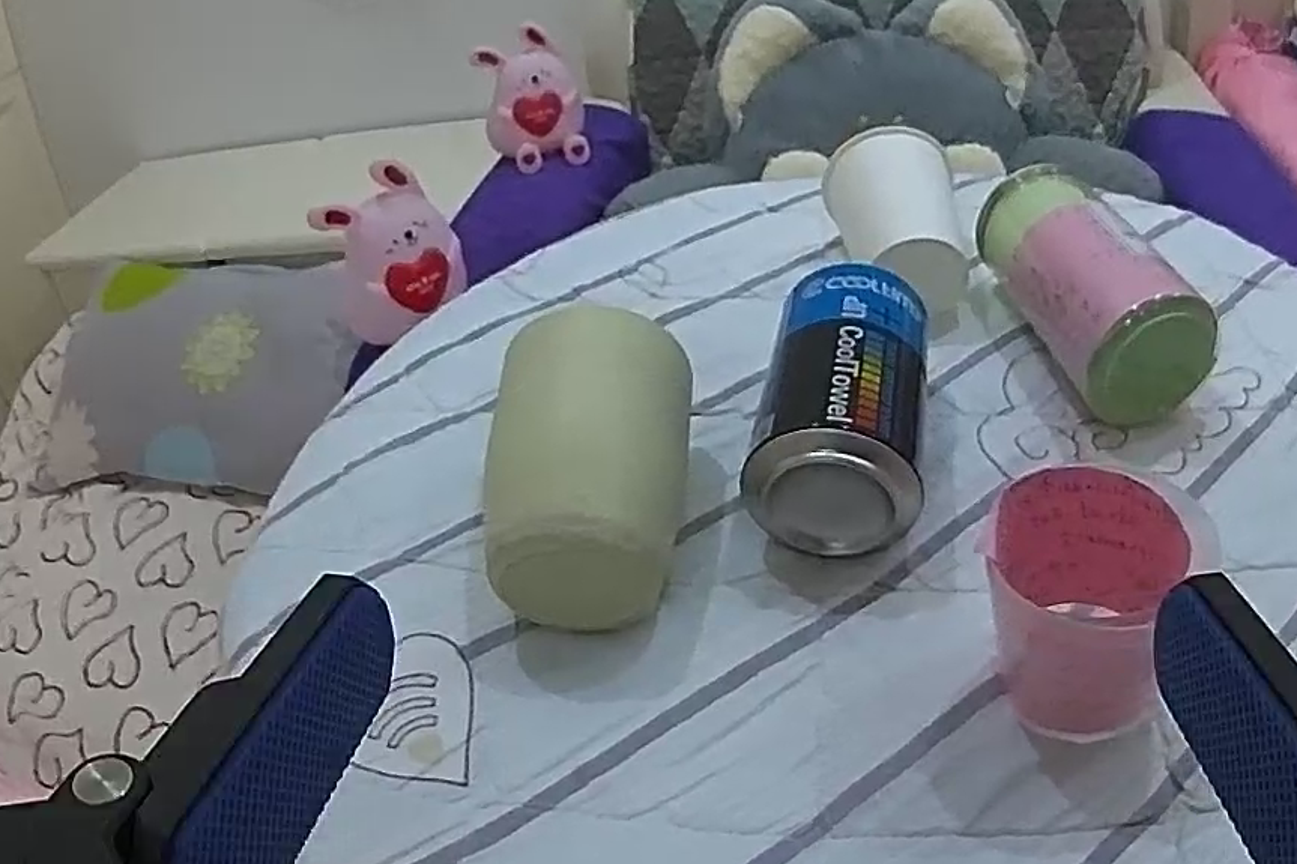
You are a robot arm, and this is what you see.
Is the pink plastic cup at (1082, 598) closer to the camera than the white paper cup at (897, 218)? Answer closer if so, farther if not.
Closer
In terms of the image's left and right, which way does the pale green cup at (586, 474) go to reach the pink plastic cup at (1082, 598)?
Right
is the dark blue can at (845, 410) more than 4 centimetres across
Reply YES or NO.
YES
